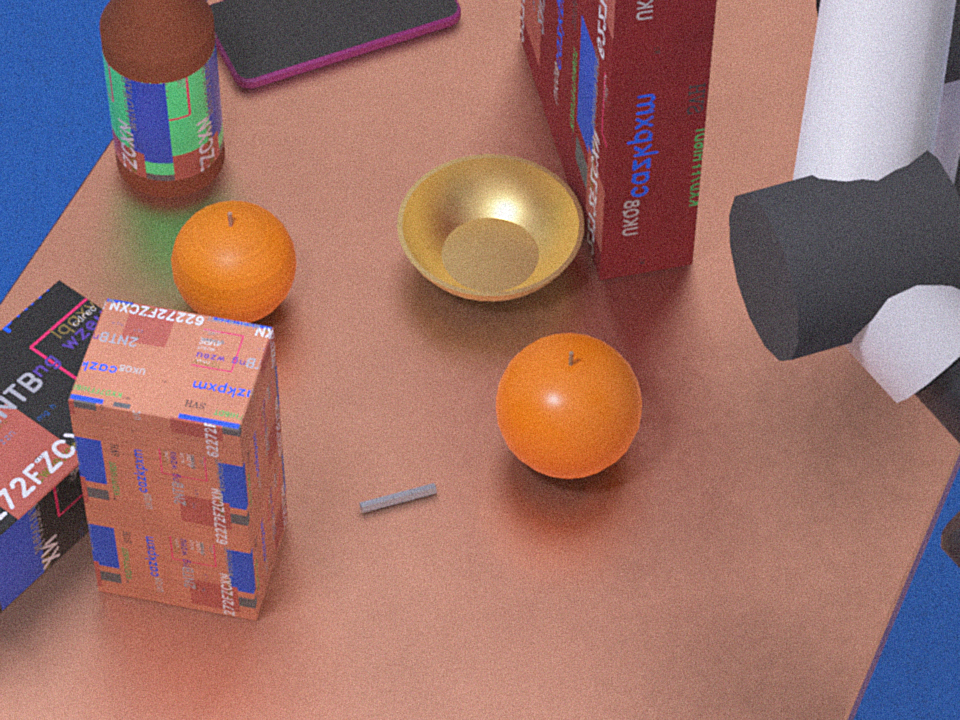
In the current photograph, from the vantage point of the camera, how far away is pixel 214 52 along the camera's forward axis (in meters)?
1.822

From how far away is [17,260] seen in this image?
278.9 cm

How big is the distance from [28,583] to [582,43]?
42.9 centimetres

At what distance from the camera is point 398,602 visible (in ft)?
5.589

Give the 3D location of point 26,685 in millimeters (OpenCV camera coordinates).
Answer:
(-240, 172, 1670)

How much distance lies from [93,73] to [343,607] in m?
1.322

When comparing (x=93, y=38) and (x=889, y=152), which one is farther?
(x=93, y=38)

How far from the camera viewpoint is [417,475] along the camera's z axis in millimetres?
1756

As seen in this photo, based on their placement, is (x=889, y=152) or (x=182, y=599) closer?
(x=889, y=152)

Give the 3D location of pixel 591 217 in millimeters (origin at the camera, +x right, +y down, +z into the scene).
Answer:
(65, -83, 1833)

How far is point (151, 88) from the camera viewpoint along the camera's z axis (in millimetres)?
1807

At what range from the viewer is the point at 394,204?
1.879 m

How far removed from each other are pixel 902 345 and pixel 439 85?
1.632ft

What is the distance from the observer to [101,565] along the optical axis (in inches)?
66.35

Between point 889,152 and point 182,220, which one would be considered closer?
point 889,152

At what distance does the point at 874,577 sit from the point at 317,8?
0.527 m

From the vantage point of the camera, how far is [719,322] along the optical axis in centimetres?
182.5
